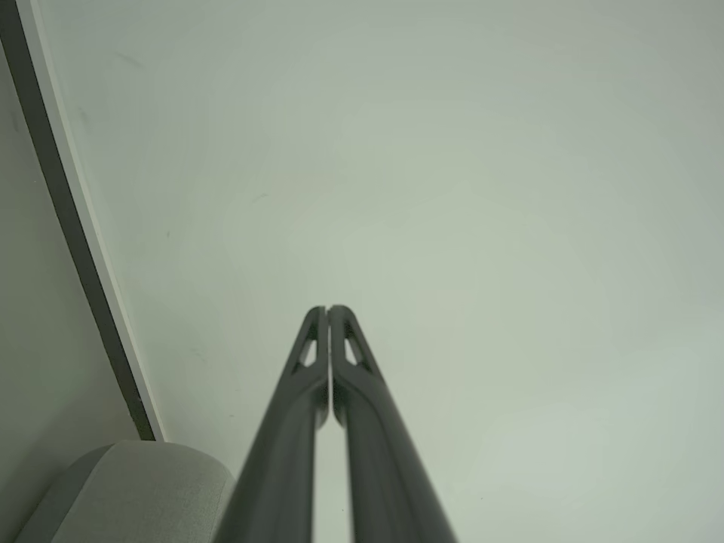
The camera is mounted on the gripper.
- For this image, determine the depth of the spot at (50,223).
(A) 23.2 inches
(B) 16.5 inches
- (A)
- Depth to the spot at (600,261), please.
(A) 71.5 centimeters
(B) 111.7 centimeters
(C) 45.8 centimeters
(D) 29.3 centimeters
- (A)
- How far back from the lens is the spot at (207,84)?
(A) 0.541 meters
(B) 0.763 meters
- (A)
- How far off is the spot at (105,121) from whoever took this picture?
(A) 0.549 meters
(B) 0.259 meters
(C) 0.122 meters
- (A)
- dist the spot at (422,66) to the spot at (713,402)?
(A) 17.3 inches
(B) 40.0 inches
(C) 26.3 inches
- (B)
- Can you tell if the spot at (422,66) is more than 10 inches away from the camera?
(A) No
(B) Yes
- (B)
